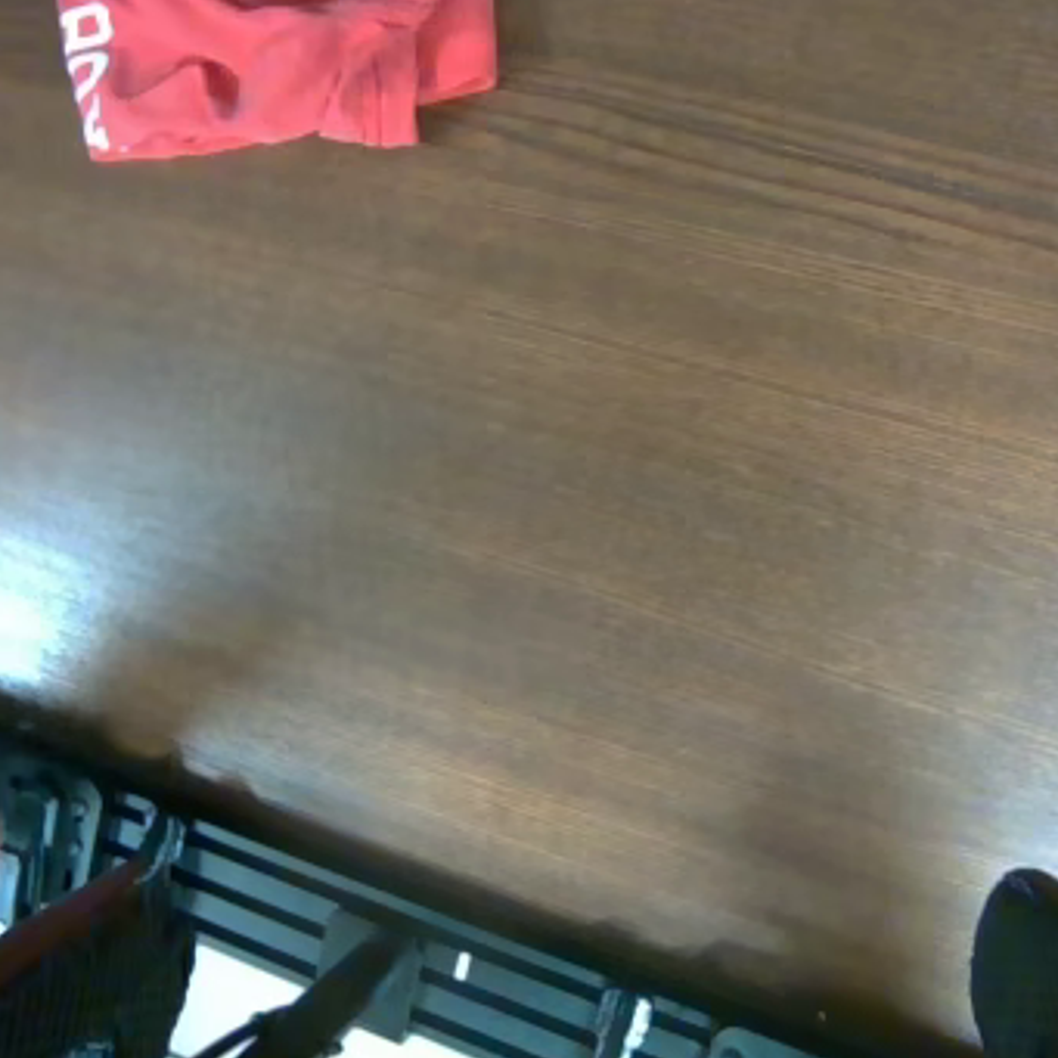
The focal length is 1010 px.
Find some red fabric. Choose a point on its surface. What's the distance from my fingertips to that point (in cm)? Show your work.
Where the fingertips would meet: at (575, 920), depth: about 9.5 cm
Red fabric: at (209, 72), depth: about 43.2 cm
Ahead = object depth - fingertip depth = 43.2 - 9.5 = 33.7 cm
Right of the fingertips: about -15.9 cm
Down from the fingertips: about -24.1 cm
Straight-line distance = sqrt(ahead^2 + right^2 + down^2) = sqrt(33.7^2 + (-15.9)^2 + (-24.1)^2) = 44.4 cm
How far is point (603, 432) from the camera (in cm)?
42.7
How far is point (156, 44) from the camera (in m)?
0.434
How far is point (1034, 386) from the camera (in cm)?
38.2
